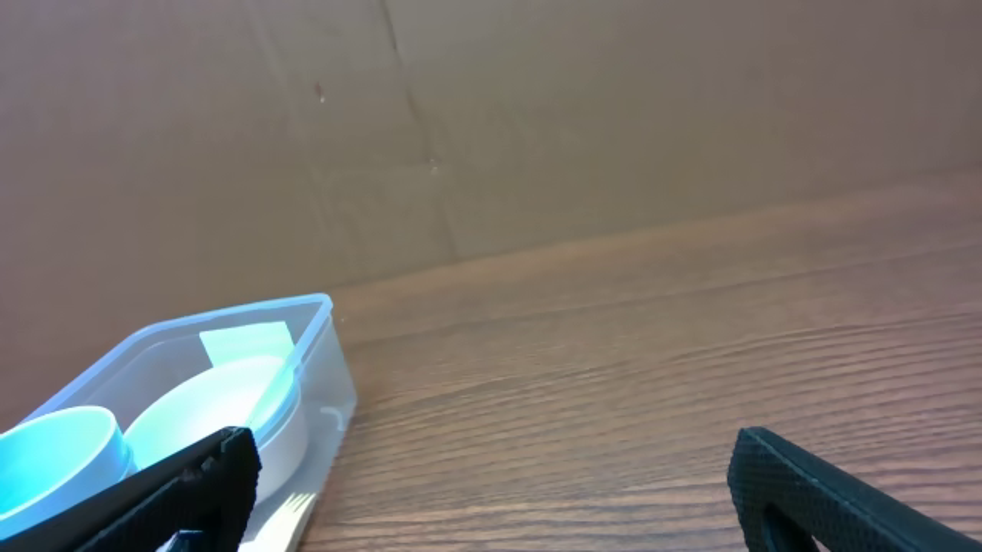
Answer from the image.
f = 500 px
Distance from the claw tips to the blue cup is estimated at 29.3 cm.
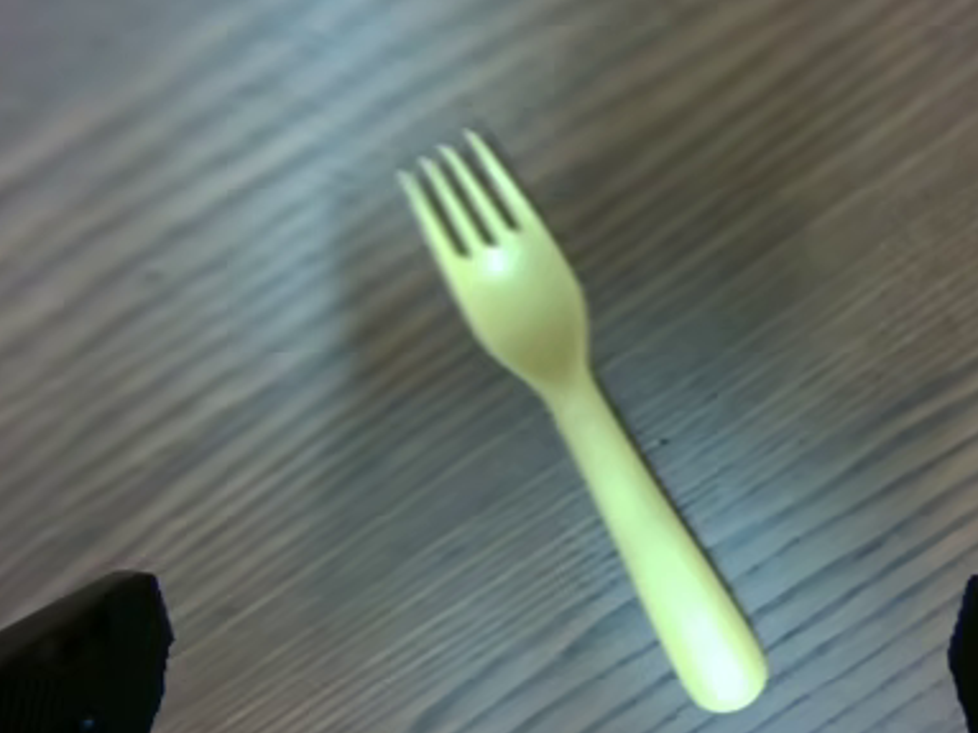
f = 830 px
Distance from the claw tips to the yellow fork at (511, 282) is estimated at 9.7 cm.
